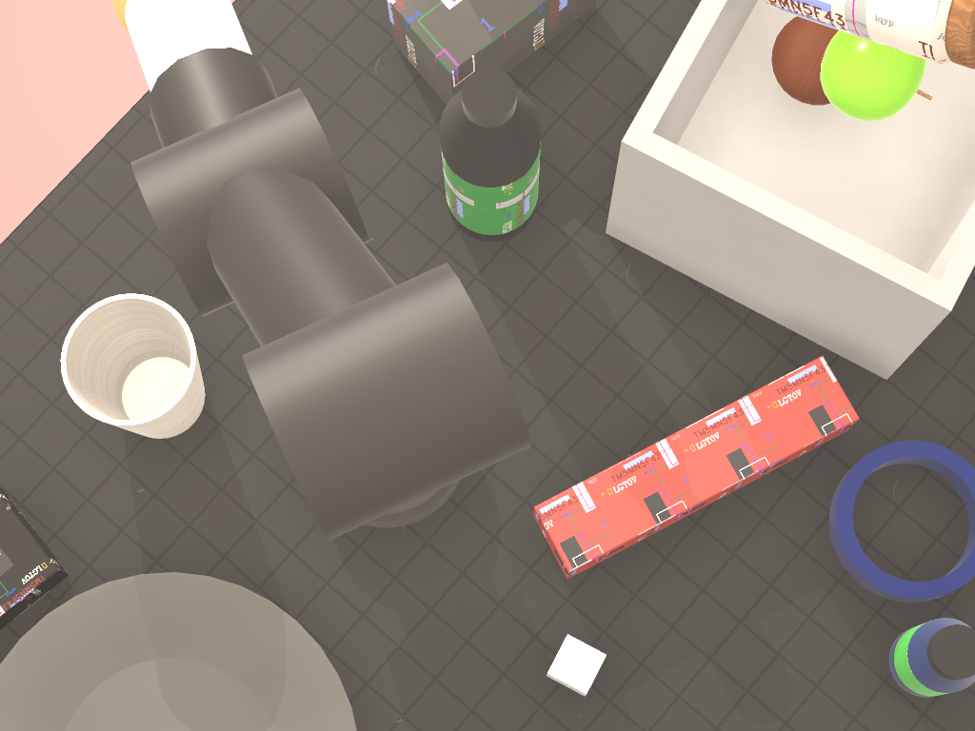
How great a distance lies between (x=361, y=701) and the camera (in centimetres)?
109.5

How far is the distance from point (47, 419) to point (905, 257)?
1.811 feet

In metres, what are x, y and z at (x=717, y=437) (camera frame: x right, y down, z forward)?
(0.138, 0.043, 1.087)

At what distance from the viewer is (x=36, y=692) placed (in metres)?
1.09

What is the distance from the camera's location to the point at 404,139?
3.856 ft

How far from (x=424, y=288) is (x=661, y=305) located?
20.63 inches

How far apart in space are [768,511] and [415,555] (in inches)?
8.65

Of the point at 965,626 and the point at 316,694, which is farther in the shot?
the point at 316,694

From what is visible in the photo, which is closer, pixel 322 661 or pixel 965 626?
pixel 965 626

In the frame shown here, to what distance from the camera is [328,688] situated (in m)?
1.08

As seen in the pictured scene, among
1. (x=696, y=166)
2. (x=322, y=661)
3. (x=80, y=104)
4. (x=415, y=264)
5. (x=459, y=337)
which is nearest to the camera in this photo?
(x=459, y=337)

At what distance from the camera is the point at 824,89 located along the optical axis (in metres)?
1.10

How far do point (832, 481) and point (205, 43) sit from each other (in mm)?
503

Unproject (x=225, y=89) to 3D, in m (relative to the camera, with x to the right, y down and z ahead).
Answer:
(-0.117, -0.122, 0.804)

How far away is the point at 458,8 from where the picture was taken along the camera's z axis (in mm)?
1122

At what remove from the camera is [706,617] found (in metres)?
1.10

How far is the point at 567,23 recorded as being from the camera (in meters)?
1.18
